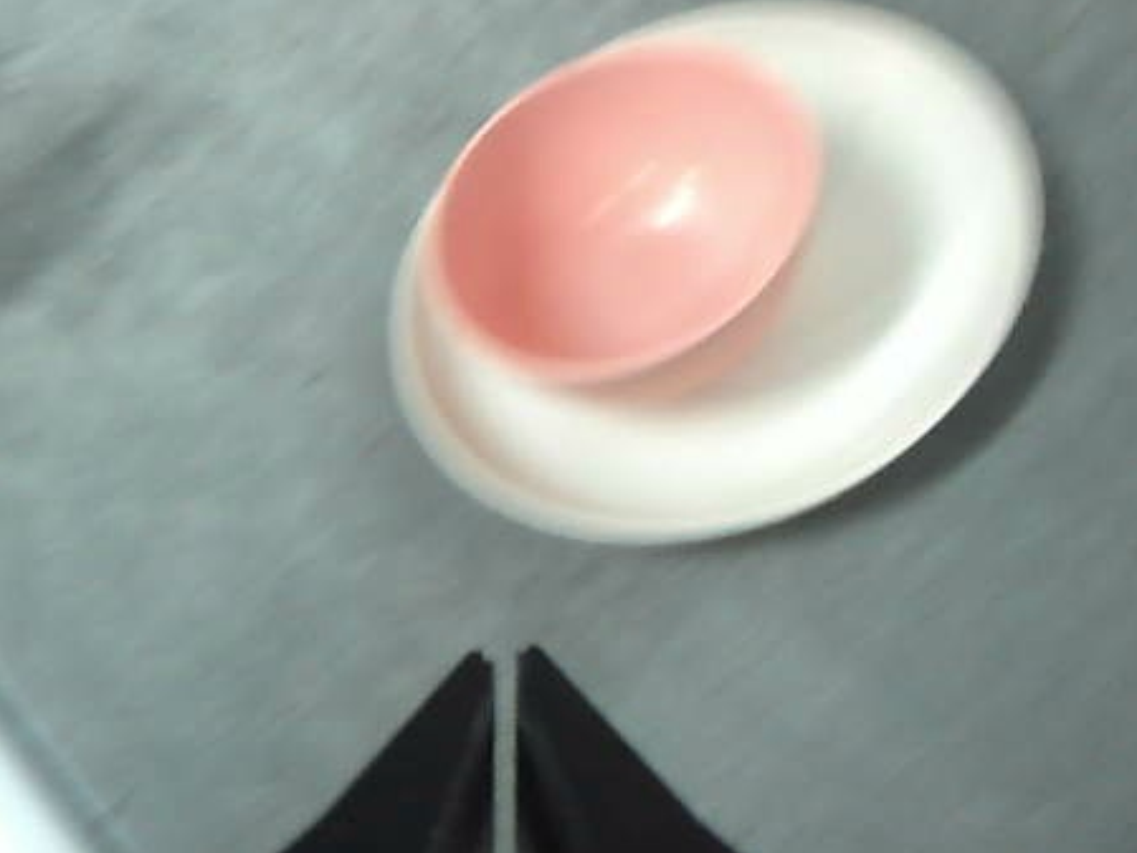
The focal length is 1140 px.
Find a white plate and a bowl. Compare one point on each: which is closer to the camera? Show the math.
White plate: pixel (892, 310), depth ≈ 35.0 cm
Bowl: pixel (634, 196), depth ≈ 39.8 cm
Comparison: 35.0 < 39.8
Closer to the camera: white plate
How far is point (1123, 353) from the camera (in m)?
0.33
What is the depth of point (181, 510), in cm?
41.7
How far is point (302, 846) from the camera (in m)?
0.08
